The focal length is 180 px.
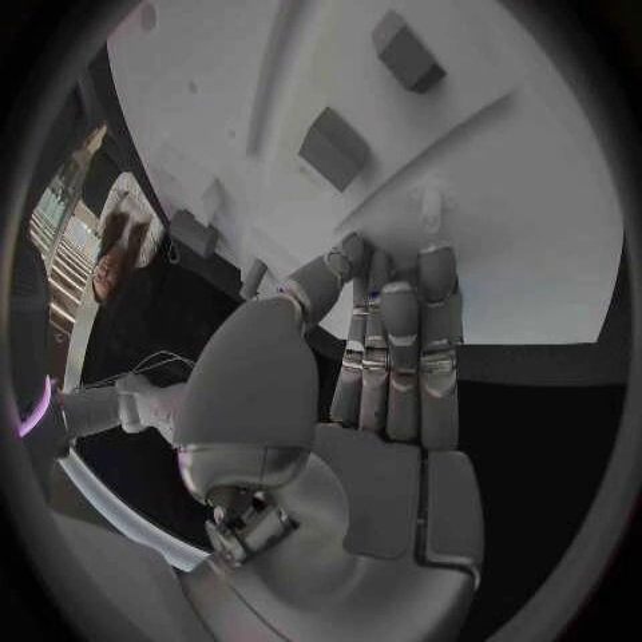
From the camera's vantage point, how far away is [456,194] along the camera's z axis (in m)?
0.06

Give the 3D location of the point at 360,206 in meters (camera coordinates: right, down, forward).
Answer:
(0.021, -0.053, 0.095)

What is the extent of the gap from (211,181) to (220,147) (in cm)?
3.2

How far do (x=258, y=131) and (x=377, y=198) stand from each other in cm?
7.1

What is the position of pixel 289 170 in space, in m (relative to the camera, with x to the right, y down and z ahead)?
(-0.018, -0.065, 0.083)

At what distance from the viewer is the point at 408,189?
2.85 inches

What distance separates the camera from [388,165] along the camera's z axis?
61 millimetres

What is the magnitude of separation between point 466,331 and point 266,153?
0.631ft

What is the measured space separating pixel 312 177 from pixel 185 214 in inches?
7.21

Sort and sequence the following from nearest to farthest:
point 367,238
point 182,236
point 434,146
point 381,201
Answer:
point 434,146 < point 381,201 < point 367,238 < point 182,236

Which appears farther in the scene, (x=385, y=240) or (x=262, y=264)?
(x=262, y=264)

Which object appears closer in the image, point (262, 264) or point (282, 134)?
point (282, 134)

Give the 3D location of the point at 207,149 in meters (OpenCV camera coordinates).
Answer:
(-0.081, -0.096, 0.089)

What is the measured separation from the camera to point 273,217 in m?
0.13

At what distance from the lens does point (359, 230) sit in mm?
110

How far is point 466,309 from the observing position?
11.8 centimetres

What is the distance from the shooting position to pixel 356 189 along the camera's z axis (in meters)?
0.08

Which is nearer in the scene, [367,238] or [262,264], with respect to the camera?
[367,238]

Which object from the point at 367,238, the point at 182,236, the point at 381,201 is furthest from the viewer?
the point at 182,236

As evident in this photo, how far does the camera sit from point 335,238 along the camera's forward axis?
126 millimetres

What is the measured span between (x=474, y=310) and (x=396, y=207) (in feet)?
0.31

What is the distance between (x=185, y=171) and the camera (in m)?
0.10

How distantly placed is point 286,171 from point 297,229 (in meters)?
0.05
